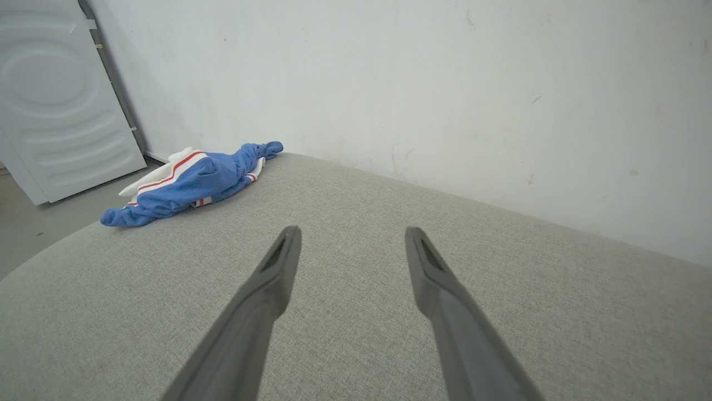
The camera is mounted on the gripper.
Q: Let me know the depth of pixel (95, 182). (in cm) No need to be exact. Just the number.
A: 127
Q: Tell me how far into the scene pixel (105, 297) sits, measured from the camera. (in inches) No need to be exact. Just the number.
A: 10
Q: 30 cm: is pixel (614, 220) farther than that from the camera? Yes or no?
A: yes
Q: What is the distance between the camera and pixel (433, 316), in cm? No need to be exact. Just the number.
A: 8
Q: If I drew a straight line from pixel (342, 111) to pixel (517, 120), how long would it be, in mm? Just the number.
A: 349
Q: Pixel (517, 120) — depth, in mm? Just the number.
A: 427
